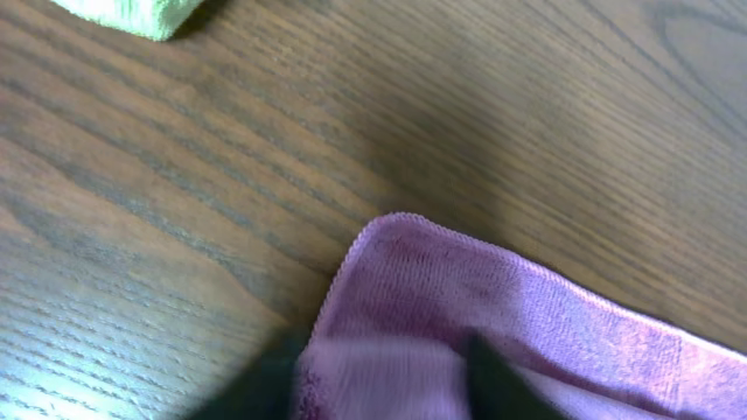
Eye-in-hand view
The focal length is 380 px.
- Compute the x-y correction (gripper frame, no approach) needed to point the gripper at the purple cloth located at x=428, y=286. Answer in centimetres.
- The gripper should go 2.2 cm right and 2.1 cm down.
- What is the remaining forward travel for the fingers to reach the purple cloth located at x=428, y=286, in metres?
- 0.052 m along the approach axis.
